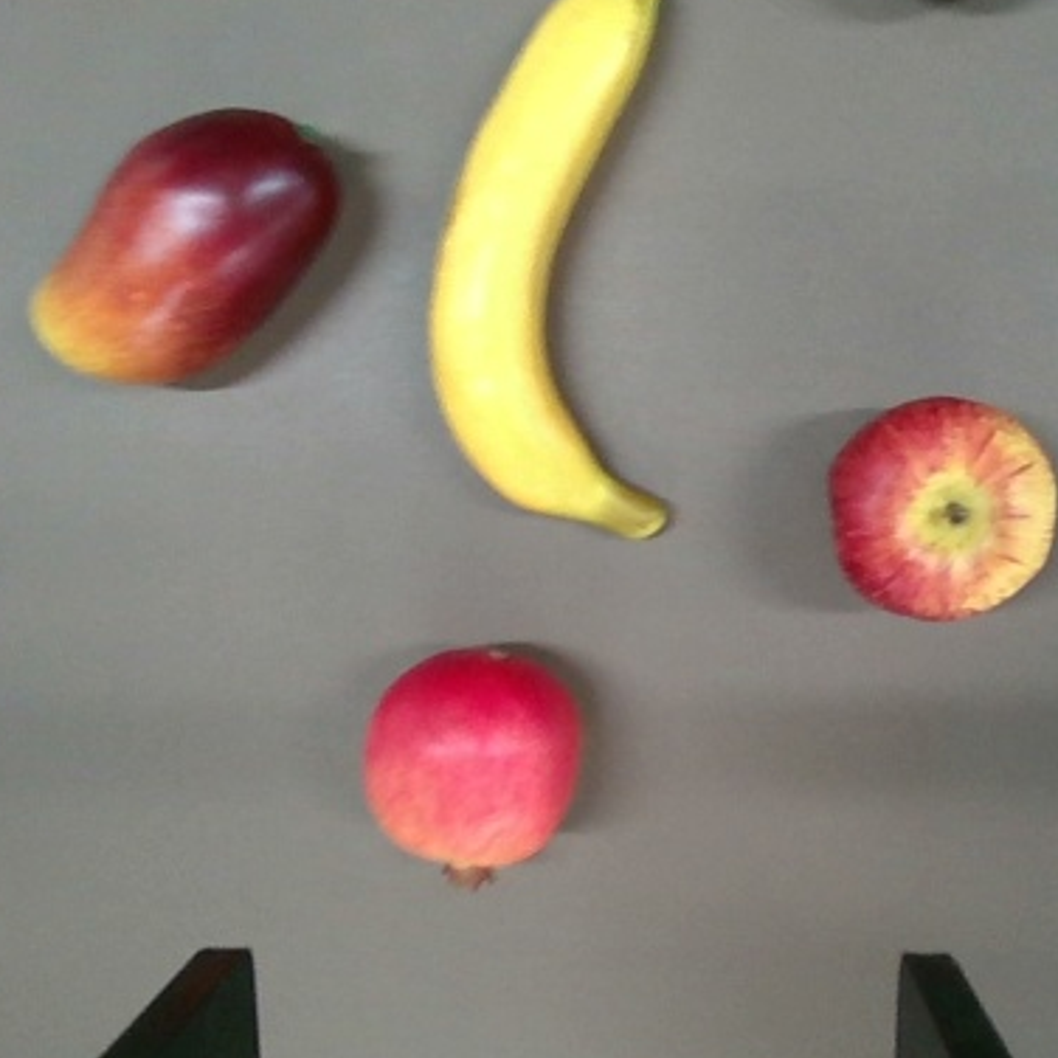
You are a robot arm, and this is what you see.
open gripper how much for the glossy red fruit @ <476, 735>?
3.0 inches
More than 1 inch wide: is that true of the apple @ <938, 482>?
yes
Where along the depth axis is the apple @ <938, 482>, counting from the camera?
13.4 inches
